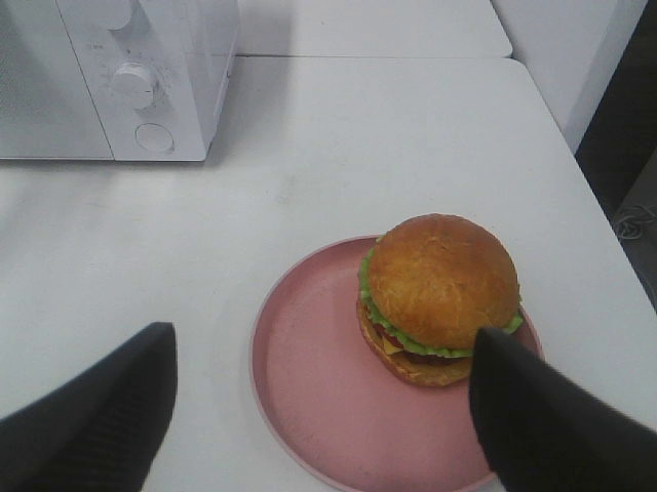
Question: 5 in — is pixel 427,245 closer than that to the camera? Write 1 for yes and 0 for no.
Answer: 0

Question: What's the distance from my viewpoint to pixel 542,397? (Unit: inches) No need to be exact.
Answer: Roughly 4 in

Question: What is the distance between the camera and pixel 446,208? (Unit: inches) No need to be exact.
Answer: Roughly 19 in

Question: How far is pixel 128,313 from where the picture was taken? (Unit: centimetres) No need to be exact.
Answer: Roughly 42 cm

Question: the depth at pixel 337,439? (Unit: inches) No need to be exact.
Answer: Roughly 13 in

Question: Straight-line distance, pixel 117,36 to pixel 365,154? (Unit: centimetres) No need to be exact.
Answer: Roughly 26 cm

